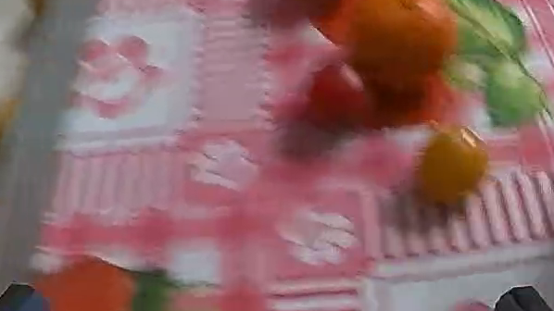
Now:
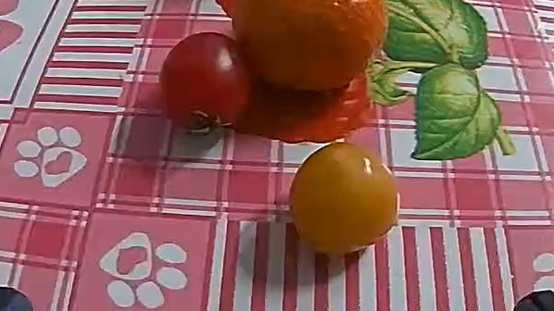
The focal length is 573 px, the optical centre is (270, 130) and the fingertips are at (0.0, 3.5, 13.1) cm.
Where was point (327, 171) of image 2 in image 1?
[437, 148]
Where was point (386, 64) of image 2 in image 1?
[455, 62]
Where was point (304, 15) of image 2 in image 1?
[405, 39]
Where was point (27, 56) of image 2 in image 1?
[172, 91]
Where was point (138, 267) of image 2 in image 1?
[314, 235]
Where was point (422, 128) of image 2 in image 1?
[491, 106]
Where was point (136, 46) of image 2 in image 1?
[264, 72]
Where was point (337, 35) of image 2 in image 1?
[427, 51]
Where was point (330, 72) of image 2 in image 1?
[421, 76]
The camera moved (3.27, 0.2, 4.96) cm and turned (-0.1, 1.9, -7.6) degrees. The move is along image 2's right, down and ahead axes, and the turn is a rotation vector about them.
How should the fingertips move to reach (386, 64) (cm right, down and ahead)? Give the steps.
In image 1: (455, 62)
Lens distortion: too large to triangulate
Depth ~ 16.0 cm
Right of the camera = (x - centre x) * depth / focal length = (386 - 270) * 16.0 / 573 = 3.2 cm
Down from the camera = (y - centre y) * depth / focal length = (64 - 130) * 16.0 / 573 = -1.8 cm
Offset = (right, down, depth) - fingertips = (3.2, -1.8, 16.0) - (0.0, 3.5, 13.1) = (3.2, -5.3, 2.9) cm
Between the fingers? no
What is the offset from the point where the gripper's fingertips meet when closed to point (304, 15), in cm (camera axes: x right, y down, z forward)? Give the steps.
In image 1: (405, 39)
Lens distortion: small
Without the rotation = (405, 39) rotated by (0.1, -1.9, 7.6) degrees = (396, 56)
Parallax in x = 396 - 304 = 92 px
Pixels from centre = 396 - 270 = 126 px
Depth = (focal length * move right - pixels from centre * move ahead) / parallax = (573 * 3.27 - 126 * 4.96) / 92 = (1873.71 - 624.96) / 92 = 1248.75 / 92 = 13.6 cm
Right of the camera = (x - centre x) * depth / focal length = (304 - 270) * 13.6 / 573 = 0.8 cm
Down from the camera = (y - centre y) * depth / focal length = (15 - 130) * 13.6 / 573 = -2.7 cm
Offset = (right, down, depth) - fingertips = (0.8, -2.7, 13.6) - (0.0, 3.5, 13.1) = (0.8, -6.2, 0.5) cm
Between the fingers? no
